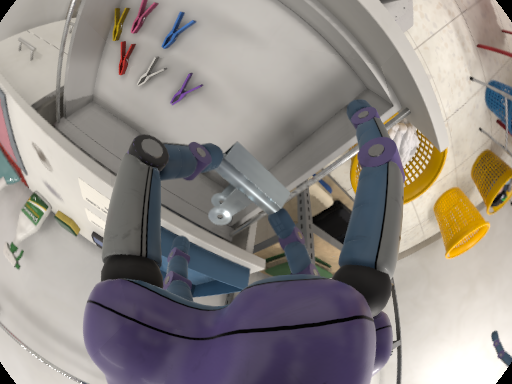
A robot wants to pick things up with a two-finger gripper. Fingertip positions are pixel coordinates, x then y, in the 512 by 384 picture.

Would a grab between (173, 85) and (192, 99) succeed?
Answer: Yes

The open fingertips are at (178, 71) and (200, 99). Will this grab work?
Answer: Yes

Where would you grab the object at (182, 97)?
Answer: [[177, 83], [191, 99]]

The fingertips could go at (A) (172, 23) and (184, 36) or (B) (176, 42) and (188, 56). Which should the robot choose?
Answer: A

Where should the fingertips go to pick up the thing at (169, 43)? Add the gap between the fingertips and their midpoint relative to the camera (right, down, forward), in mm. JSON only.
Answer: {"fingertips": [[170, 23], [184, 39]], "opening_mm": 47, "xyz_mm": [-139, -283, 217]}

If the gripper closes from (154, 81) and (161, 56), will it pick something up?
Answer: No

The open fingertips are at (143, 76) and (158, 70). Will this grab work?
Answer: No

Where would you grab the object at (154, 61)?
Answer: [[145, 66], [156, 81]]

